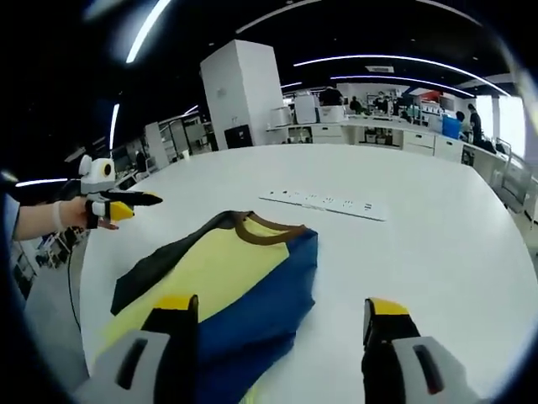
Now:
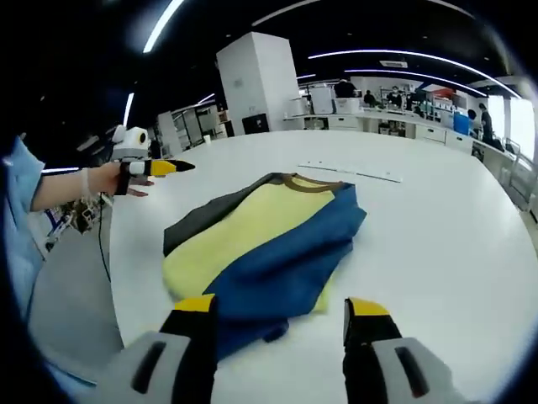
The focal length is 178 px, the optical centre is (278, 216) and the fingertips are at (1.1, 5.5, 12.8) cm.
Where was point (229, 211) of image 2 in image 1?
[171, 266]
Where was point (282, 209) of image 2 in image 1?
[230, 266]
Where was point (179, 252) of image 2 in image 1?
[125, 314]
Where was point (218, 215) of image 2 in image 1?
[161, 271]
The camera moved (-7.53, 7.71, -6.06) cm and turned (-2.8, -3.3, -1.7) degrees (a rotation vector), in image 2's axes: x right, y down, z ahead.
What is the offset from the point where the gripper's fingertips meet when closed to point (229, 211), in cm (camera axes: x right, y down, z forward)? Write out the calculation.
Same point in image 1: (171, 266)
Lens distortion: too large to triangulate
Depth by eye: about 32.6 cm
Right of the camera: about -9.3 cm
Down from the camera: about -0.9 cm
From the fingertips = (right, down, depth) - fingertips = (-9.3, -0.9, 32.6) - (1.1, 5.5, 12.8) = (-10.4, -6.4, 19.8) cm
Between the fingers? no
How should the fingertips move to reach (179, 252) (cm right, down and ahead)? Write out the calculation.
Same point in image 1: (125, 314)
Lens distortion: too large to triangulate
Depth by eye: about 21.4 cm
Right of the camera: about -13.7 cm
Down from the camera: about 4.9 cm
From the fingertips = (right, down, depth) - fingertips = (-13.7, 4.9, 21.4) - (1.1, 5.5, 12.8) = (-14.8, -0.6, 8.6) cm
Between the fingers? no
